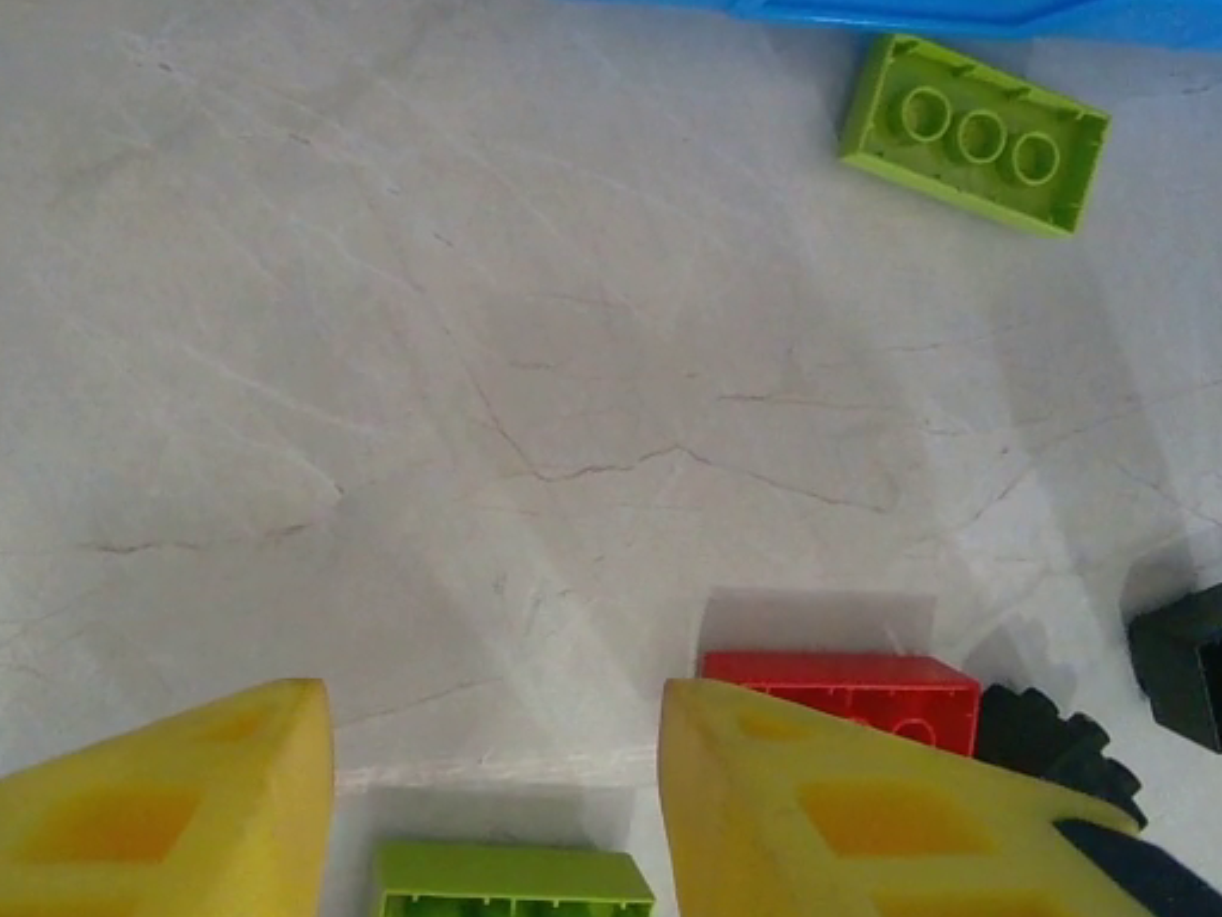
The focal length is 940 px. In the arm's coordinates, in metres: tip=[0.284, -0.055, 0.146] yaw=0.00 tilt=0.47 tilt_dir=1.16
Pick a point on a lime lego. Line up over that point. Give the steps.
Lime lego: pixel (514, 899)
Spot straight below the gripper: (383, 513)
Offset right in the image ≈ 0.026 m
Offset up in the image ≈ -0.085 m
Image right, in the arm's axes = (cos(yaw), sin(yaw)) = (cos(0.00), sin(0.00)) = (1.000, 0.000)
Image up, in the arm's axes = (-sin(yaw), cos(yaw)) = (0.000, 1.000)
Move = offset right * image right + offset up * image up = 0.026 * (1.000, 0.000) + (-0.085) * (0.000, 1.000) = (0.026, -0.085) m
Goal = tip + move = (0.284, -0.055) + (0.026, -0.085) = (0.310, -0.140) m
Length of the move = sqrt(0.026^2 + (-0.085)^2) = 0.089 m
Lined up already (within 0.02 m)? 0.089 >= 0.02, so no
